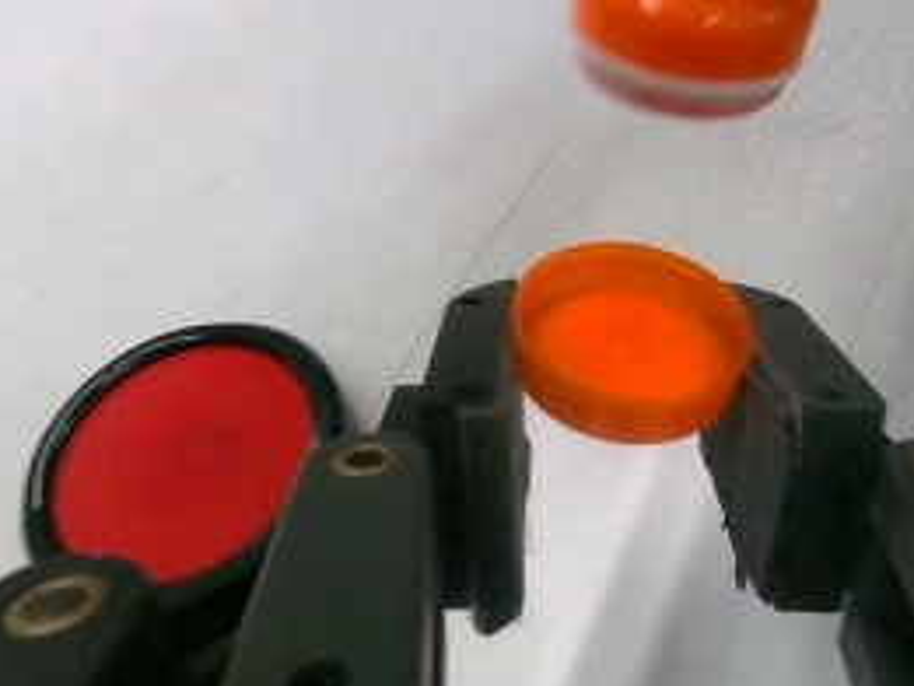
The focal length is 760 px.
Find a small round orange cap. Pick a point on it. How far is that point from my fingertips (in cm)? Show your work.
Where the fingertips would meet: pixel (597, 387), depth ≈ 10.8 cm
Small round orange cap: pixel (632, 337), depth ≈ 8.8 cm
Ahead = object depth − fingertip depth = 8.8 − 10.8 = -2.0 cm
Right of the fingertips ≈ 0.3 cm
Down from the fingertips ≈ -0.5 cm
Distance = √(ahead² + right² + down²) = √((-2.0)² + 0.3² + (-0.5)²) = 2.1 cm
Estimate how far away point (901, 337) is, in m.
0.170
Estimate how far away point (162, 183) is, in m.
0.221
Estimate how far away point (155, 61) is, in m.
0.253
